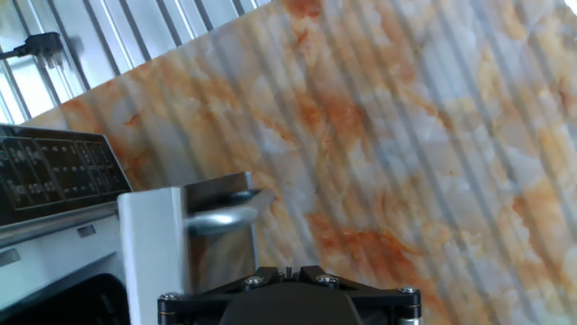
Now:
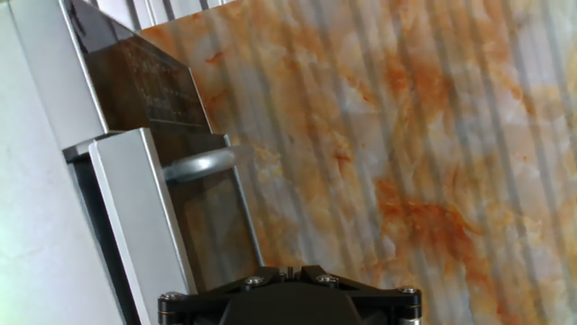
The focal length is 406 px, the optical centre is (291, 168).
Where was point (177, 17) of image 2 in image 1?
[92, 87]
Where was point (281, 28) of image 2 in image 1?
[192, 82]
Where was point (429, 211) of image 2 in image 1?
[364, 238]
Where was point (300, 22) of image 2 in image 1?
[209, 74]
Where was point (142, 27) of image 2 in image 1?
[62, 101]
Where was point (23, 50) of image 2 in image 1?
out of view
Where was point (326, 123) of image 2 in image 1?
[250, 166]
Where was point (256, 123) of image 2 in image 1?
[181, 176]
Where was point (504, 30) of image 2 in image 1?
[407, 51]
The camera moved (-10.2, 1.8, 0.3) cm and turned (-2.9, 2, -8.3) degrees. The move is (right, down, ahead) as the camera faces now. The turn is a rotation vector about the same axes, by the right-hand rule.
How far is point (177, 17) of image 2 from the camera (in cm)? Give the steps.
In image 1: (92, 87)
Lens distortion: small
Corrected for the turn = (92, 87) rotated by (2.9, -2, 8.3) degrees = (87, 34)
Shift in x = 87 - 177 = -90 px
Pixels from centre = 87 - 291 = -204 px
Depth = (focal length · move right - pixels from centre · move ahead) / shift = (406 · (-10.2) - (-204) · 0.3) / (-90) = (-4141.2 - (-61.2)) / (-90) = -4080 / (-90) = 45.3 cm
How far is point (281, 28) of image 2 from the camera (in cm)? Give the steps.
In image 1: (192, 82)
Lens distortion: small
Corrected for the turn = (192, 82) rotated by (2.9, -2, 8.3) degrees = (191, 45)
Shift in x = 191 - 281 = -90 px
Pixels from centre = 191 - 291 = -100 px
Depth = (focal length · move right - pixels from centre · move ahead) / shift = (406 · (-10.2) - (-100) · 0.3) / (-90) = (-4141.2 - (-30)) / (-90) = -4111.2 / (-90) = 45.7 cm
